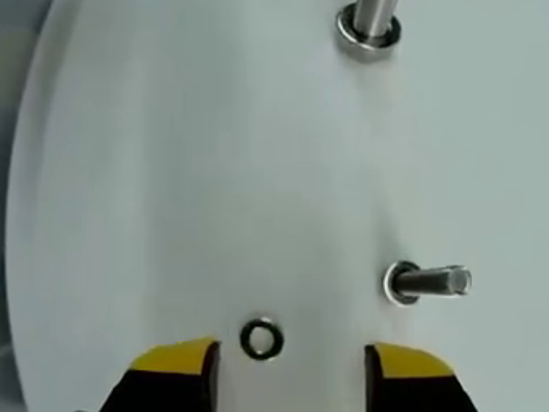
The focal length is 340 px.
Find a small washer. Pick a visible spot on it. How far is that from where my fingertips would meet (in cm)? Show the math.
Where the fingertips would meet: at (288, 353), depth ≈ 12.5 cm
Small washer: at (260, 322), depth ≈ 14.2 cm
Ahead = object depth - fingertip depth = 14.2 - 12.5 = 1.7 cm
Right of the fingertips ≈ -1.2 cm
Down from the fingertips ≈ -0.7 cm
Straight-line distance = sqrt(ahead^2 + right^2 + down^2) = sqrt(1.7^2 + (-1.2)^2 + (-0.7)^2) = 2.2 cm
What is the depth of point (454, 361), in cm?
13.3
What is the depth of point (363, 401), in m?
0.13
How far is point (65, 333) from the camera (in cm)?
14.4
